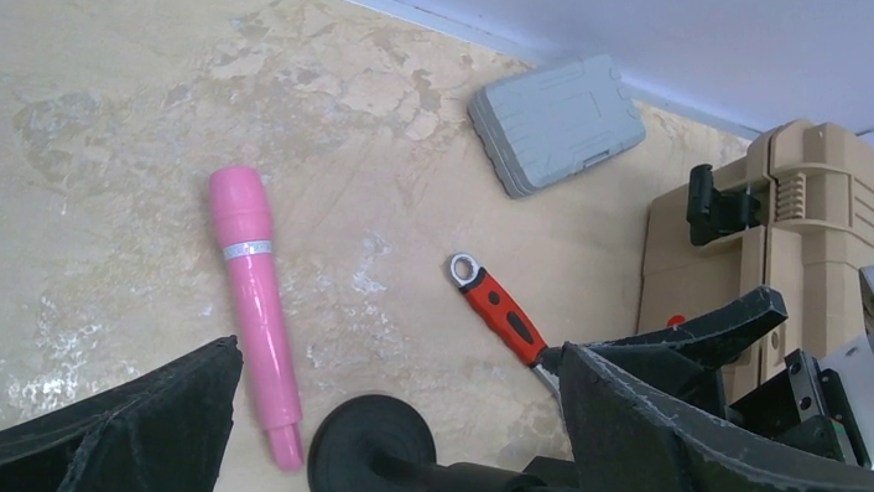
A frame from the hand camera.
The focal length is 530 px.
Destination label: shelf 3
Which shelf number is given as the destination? Shelf 3
How wide should I open the fingers to get around the grey case @ (x=556, y=125)? [mm] Reply in plain English. For the grey case @ (x=556, y=125), the width is 117 mm.
Report the depth value at the red wrench @ (x=500, y=309). [mm] Reply in plain English. The red wrench @ (x=500, y=309) appears at a camera distance of 514 mm.
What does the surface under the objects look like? It is a beige surface with a worn, mottled finish and whitish patches.
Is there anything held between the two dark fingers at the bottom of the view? No, nothing is clearly held
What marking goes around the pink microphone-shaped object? A silvery band
Estimate how far the red wrench @ (x=500, y=309) lies from the grey case @ (x=556, y=125) in the physical scene. [mm] Reply in plain English. Taking depth into account, the grey case @ (x=556, y=125) and the red wrench @ (x=500, y=309) are 201 mm apart.
